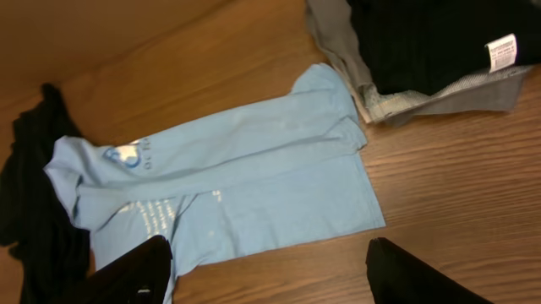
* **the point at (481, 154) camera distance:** 37.4 cm.
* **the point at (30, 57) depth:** 58.7 cm.
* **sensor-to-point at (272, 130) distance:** 48.3 cm.
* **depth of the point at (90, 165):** 58.7 cm.
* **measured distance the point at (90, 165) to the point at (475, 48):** 69.3 cm.
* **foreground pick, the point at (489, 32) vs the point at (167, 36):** The point at (489, 32).
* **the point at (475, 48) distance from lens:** 29.9 cm.
